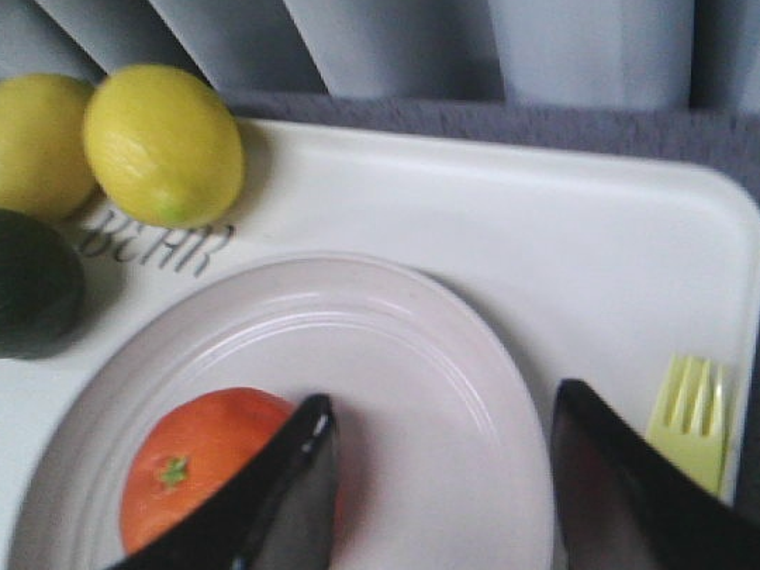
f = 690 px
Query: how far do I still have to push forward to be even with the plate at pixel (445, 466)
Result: 4.1 in
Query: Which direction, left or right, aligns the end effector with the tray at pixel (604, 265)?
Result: right
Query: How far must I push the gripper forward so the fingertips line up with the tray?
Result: 6.0 in
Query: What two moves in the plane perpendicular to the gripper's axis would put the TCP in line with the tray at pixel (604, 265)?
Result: right: 2.5 in; down: 1.2 in
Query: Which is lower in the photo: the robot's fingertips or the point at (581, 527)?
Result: the point at (581, 527)
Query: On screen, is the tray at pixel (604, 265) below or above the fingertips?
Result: above
